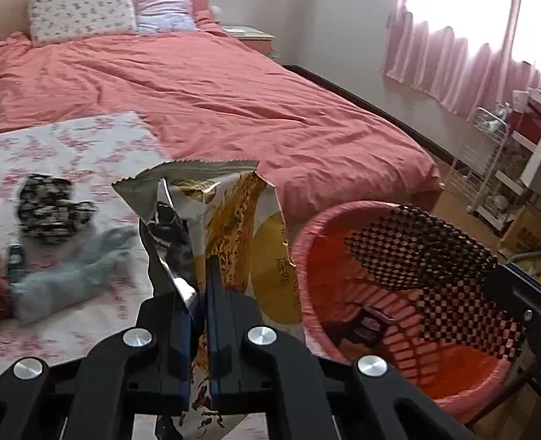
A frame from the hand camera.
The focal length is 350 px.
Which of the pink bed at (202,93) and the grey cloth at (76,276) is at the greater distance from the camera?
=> the pink bed
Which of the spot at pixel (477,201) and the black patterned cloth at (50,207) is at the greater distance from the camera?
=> the spot at pixel (477,201)
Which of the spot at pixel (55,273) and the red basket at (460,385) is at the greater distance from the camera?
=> the red basket at (460,385)
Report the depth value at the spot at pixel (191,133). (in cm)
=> 101.4 centimetres
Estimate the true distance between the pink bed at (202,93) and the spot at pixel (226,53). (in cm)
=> 62.6 centimetres
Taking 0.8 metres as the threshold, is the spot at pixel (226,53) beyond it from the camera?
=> yep
